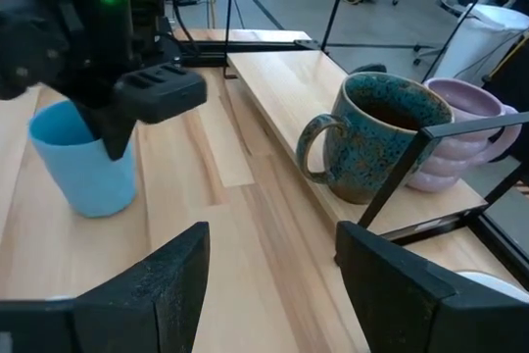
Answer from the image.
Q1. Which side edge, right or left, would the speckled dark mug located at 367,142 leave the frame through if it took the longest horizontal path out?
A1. left

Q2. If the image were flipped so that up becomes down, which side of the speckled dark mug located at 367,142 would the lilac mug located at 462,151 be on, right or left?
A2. right

